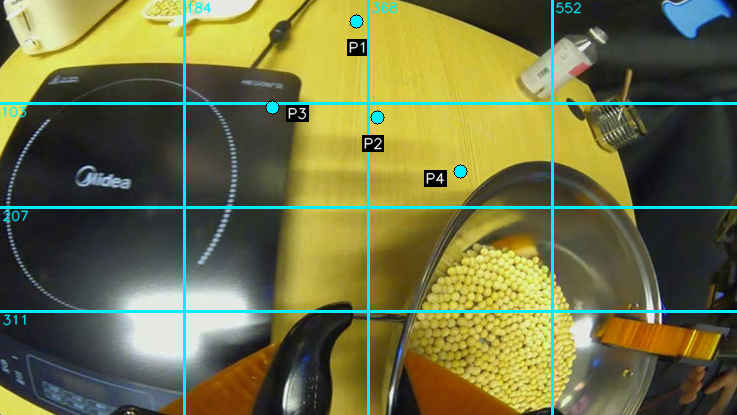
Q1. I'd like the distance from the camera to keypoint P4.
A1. Roughly 12.6 in from the viewpoint.

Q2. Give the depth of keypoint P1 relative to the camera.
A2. Somewhere near 14.1 in.

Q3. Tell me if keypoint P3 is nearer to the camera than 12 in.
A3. Yes.

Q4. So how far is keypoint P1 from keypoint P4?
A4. Straight line: 10.7 in.

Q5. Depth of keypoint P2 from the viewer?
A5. Its depth is about 12.2 in.

